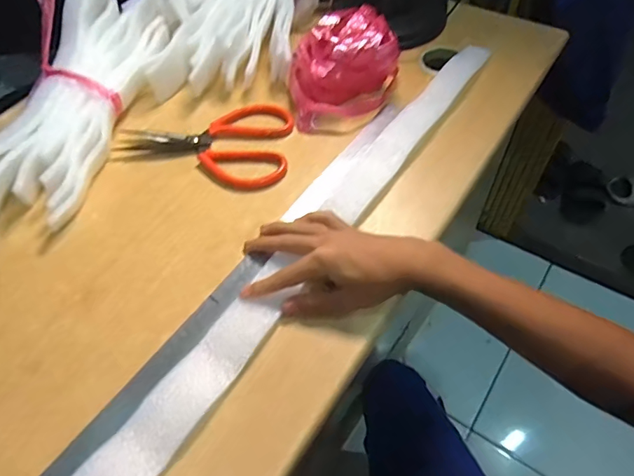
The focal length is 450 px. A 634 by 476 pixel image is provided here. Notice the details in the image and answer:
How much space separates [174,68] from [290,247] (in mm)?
317

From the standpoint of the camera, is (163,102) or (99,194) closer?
(99,194)

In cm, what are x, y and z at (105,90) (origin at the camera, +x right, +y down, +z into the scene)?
(-25.4, -17.6, 54.0)

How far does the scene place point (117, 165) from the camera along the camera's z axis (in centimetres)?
53.2

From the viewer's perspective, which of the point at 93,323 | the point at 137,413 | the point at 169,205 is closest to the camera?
the point at 137,413

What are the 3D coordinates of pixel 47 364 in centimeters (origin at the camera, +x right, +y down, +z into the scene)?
(-23.8, 11.1, 39.8)

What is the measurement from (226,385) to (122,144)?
0.336 metres

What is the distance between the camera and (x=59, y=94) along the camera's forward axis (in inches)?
20.24

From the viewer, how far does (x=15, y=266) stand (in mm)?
463

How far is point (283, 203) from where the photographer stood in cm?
49.0

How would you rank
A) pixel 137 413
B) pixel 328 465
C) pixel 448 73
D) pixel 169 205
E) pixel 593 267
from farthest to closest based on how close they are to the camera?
pixel 593 267
pixel 328 465
pixel 448 73
pixel 169 205
pixel 137 413

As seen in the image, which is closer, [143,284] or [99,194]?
[143,284]

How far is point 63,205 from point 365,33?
0.388 metres

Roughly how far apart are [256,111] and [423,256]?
30.1cm

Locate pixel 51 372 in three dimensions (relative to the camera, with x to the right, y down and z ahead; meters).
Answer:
(-0.232, 0.118, 0.393)

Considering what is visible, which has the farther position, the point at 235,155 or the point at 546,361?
the point at 235,155

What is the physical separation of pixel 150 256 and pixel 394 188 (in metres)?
0.266

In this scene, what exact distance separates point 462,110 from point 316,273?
0.292 m

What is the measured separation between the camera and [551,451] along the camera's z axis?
0.975 metres

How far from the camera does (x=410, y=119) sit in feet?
1.748

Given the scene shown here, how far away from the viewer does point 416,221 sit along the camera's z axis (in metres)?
0.479

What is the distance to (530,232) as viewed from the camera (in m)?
1.380

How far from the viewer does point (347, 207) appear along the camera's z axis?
0.470 m
